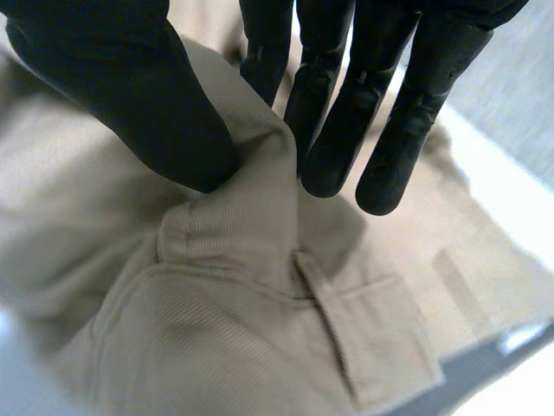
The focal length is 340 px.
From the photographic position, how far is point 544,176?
2.007 feet

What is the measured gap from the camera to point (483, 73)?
24.21 inches

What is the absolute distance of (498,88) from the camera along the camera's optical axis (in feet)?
1.999

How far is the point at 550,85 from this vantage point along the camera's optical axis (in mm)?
568

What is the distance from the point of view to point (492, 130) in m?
0.635

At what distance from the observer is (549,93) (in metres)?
0.572

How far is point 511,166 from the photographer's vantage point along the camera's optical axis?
24.03 inches

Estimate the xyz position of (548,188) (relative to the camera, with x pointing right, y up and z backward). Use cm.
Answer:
(49.5, 3.0, -60.9)

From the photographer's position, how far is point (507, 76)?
23.46 inches

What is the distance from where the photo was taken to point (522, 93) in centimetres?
59.2
